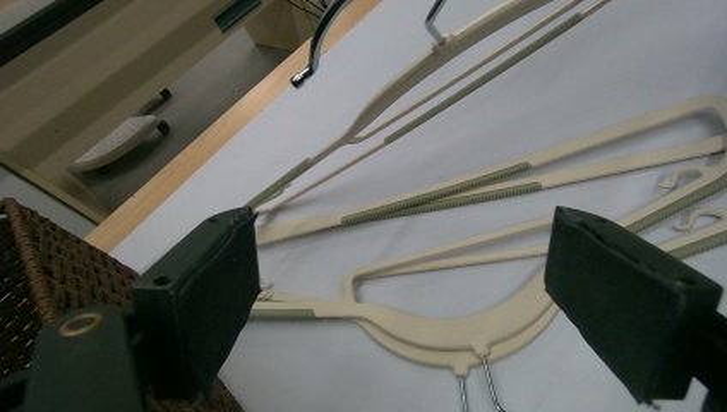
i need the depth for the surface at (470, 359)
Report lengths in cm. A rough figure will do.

22

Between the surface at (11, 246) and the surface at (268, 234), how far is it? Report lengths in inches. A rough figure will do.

7

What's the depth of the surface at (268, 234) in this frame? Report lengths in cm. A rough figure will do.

33

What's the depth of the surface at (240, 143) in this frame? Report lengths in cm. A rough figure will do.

42

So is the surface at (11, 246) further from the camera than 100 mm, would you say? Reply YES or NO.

YES.

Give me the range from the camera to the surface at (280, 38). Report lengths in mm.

1843

